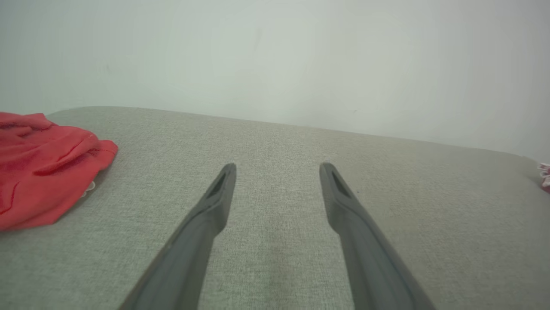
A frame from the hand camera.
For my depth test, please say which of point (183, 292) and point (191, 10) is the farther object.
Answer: point (191, 10)
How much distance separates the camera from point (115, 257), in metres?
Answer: 0.143
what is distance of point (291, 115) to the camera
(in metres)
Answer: 0.534
